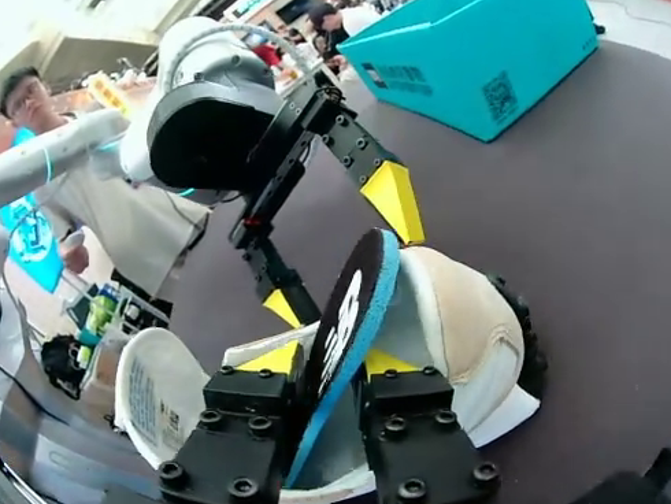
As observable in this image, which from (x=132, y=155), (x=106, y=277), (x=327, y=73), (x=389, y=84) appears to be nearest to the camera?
(x=132, y=155)

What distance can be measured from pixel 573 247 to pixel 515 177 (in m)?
0.09

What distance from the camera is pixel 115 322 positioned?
4.929 feet

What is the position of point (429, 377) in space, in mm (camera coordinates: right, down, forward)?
(29, 39, 80)

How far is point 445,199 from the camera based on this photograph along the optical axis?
0.872ft

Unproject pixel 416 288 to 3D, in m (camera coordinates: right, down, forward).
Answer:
(0.026, 0.012, 0.089)

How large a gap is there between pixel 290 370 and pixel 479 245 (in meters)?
0.19

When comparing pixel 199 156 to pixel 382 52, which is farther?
pixel 382 52

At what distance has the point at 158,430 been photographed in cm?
8.9

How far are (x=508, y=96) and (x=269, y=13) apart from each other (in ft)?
24.36

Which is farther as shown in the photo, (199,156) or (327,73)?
(327,73)

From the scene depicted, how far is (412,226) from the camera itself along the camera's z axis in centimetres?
13.0

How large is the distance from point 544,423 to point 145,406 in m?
0.20

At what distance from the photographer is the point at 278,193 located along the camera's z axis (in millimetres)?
201

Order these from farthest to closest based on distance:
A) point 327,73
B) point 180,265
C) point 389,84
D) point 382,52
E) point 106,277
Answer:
point 327,73 > point 106,277 > point 180,265 > point 389,84 > point 382,52

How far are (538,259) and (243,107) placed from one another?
22.2 centimetres

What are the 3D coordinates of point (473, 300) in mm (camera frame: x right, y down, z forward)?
(46, 17, 88)

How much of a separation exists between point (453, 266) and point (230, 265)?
47.5cm

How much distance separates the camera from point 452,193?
0.26m

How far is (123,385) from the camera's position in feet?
0.27

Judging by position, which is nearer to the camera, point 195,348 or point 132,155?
point 132,155

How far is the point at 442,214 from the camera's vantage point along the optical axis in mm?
258

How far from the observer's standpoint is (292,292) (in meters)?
0.19
